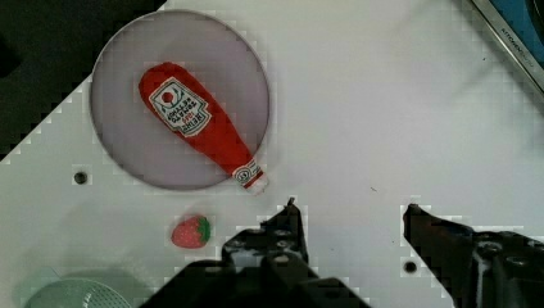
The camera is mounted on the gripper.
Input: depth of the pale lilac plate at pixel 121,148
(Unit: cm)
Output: About 51.5 centimetres.
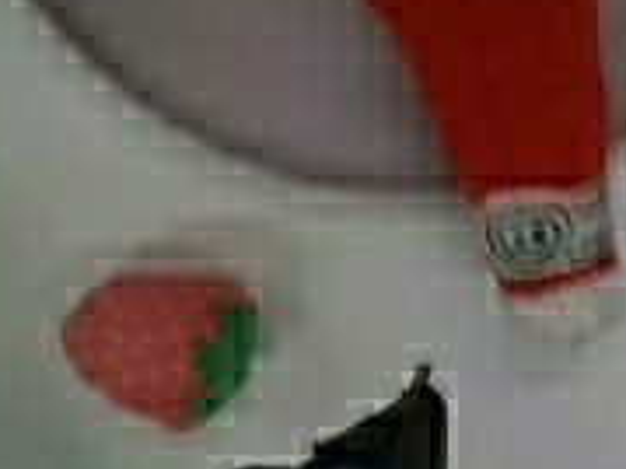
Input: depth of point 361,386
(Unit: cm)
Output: About 28.7 centimetres.
